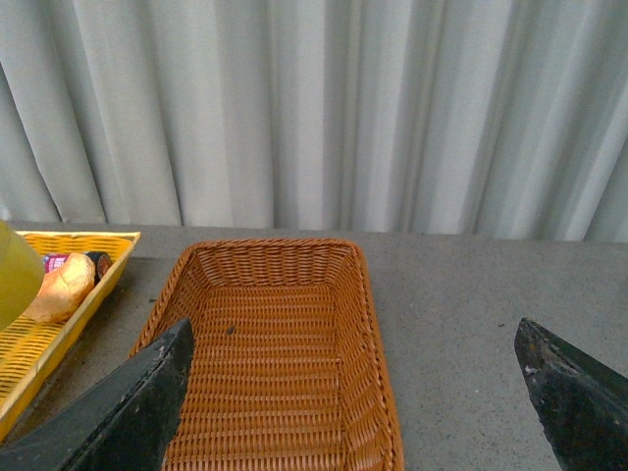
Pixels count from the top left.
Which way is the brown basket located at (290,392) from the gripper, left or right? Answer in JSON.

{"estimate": "left"}

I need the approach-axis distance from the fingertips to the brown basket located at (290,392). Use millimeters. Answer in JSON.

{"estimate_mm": 190}

